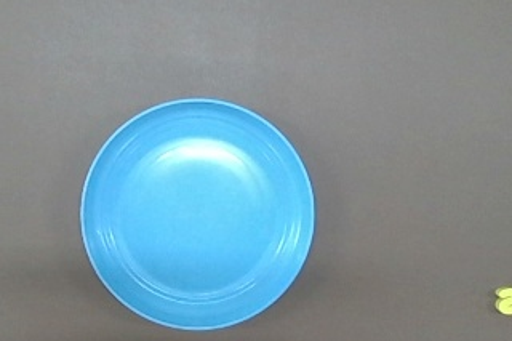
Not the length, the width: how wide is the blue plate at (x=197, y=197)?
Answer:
Maybe 19.6 centimetres.
